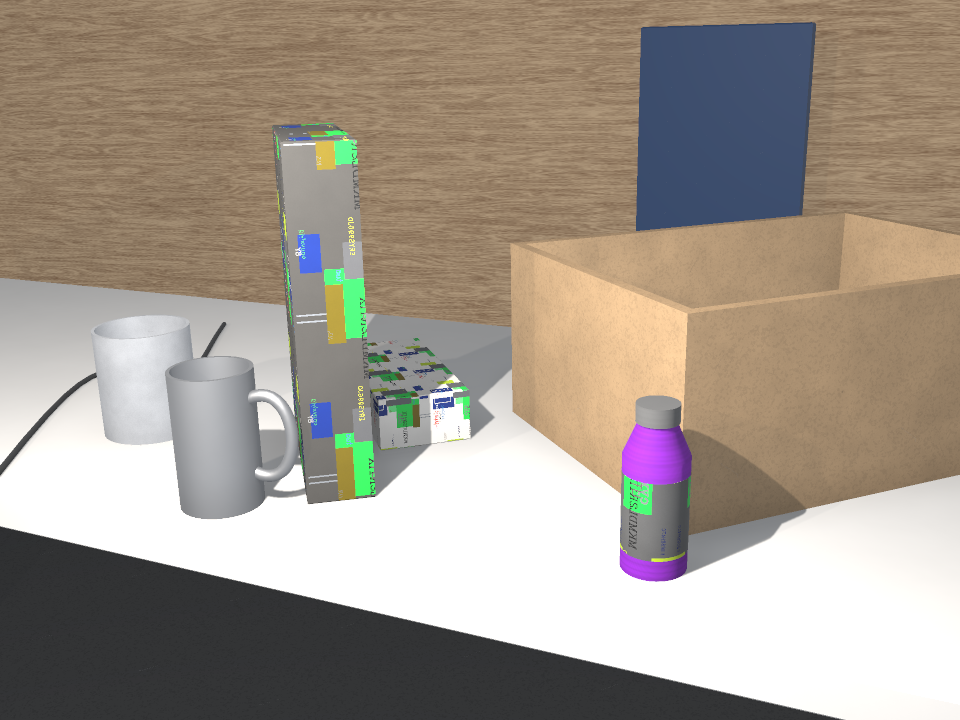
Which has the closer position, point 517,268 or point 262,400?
point 262,400

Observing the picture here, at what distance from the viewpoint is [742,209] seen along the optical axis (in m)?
2.987

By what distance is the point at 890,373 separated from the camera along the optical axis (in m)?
0.785

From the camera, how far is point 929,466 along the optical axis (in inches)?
32.65

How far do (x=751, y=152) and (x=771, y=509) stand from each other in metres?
2.339

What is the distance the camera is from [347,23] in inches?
149.79

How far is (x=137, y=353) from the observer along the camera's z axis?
92.3 cm

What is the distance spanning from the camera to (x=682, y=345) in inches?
27.93

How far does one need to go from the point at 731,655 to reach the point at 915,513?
259 millimetres

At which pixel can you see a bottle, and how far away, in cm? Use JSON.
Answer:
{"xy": [655, 493], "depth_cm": 66.8}

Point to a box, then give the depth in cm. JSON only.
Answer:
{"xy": [414, 396], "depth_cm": 91.7}

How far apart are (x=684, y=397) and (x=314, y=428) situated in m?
0.287

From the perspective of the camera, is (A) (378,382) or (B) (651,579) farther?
(A) (378,382)

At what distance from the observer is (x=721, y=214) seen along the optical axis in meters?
3.016

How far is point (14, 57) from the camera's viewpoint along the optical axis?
4.184 meters

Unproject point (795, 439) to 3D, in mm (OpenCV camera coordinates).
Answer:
(238, 60, 766)

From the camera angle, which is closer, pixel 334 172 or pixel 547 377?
pixel 334 172

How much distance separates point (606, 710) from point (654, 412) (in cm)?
122.1

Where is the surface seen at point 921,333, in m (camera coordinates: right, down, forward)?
(0.342, -0.021, 0.787)
